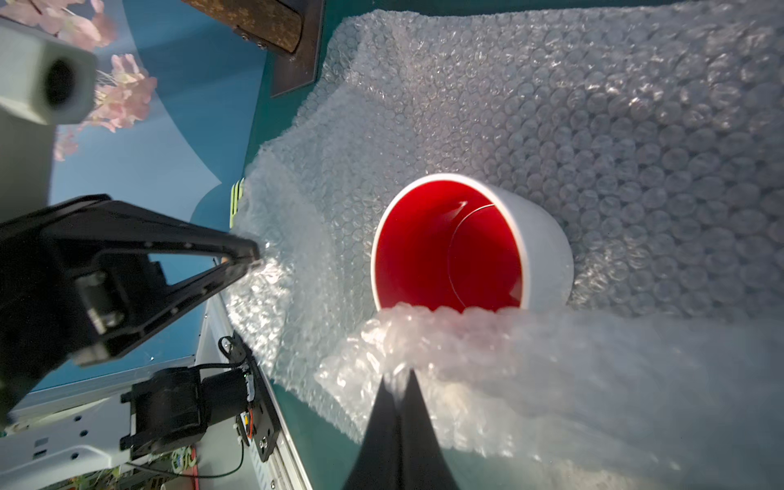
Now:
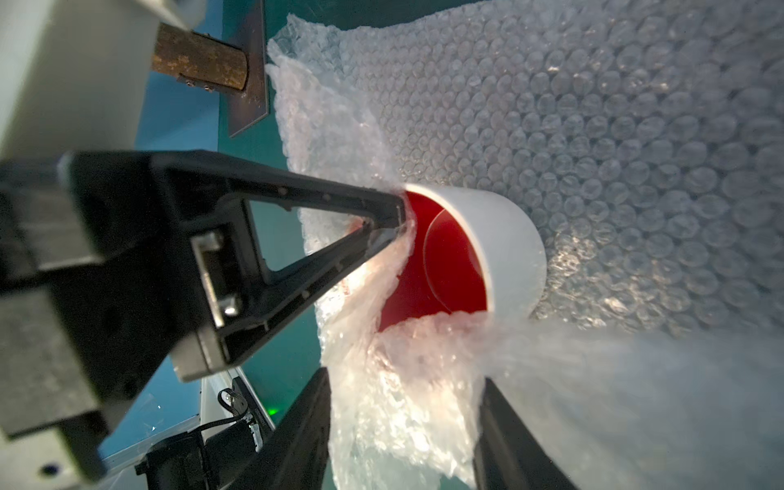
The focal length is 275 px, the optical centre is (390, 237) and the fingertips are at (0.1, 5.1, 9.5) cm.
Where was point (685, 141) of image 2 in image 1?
[738, 181]
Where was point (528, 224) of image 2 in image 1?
[562, 237]
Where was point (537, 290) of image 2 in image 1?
[558, 302]
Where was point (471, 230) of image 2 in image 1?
[519, 228]
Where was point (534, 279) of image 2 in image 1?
[557, 291]
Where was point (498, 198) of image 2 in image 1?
[535, 206]
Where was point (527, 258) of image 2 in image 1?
[556, 269]
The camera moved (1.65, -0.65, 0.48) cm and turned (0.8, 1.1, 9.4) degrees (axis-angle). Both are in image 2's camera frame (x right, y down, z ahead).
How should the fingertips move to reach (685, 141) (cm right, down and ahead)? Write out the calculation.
Match in image 1: (738, 181)
Lens distortion: small
With the camera's turn undone = (738, 181) rotated by (-0.8, -1.1, -9.4) degrees = (710, 132)
Shift in x = 710 - 685 = 25 px
Pixels from centre = 710 - 390 = 320 px
Depth = (focal length * move right - pixels from centre * move ahead) / shift = (275 * 1.65 - 320 * 0.48) / 25 = (453.75 - 153.6) / 25 = 300.15 / 25 = 12.0 cm
Right of the camera ~ 12.9 cm
Down from the camera ~ -3.9 cm
From the fingertips = (right, down, depth) - fingertips = (12.9, -3.9, 12.0) - (0.1, 5.1, 9.5) = (12.8, -9.0, 2.5) cm
Is that point where the fingertips would close? no
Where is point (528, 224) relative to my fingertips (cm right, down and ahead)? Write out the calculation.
Match in image 1: (562, 237)
Lens distortion: small
With the camera's turn undone = (562, 237) rotated by (-0.8, -1.1, -9.4) degrees = (553, 213)
Shift in x = 553 - 528 = 25 px
Pixels from centre = 553 - 390 = 163 px
Depth = (focal length * move right - pixels from centre * move ahead) / shift = (275 * 1.65 - 163 * 0.48) / 25 = (453.75 - 78.24) / 25 = 375.51 / 25 = 15.0 cm
Right of the camera = (x - centre x) * depth / focal length = (528 - 390) * 15.0 / 275 = 7.5 cm
Down from the camera = (y - centre y) * depth / focal length = (224 - 237) * 15.0 / 275 = -0.7 cm
From the fingertips = (right, down, depth) - fingertips = (7.5, -0.7, 15.0) - (0.1, 5.1, 9.5) = (7.4, -5.8, 5.5) cm
Is that point where the fingertips would close? no
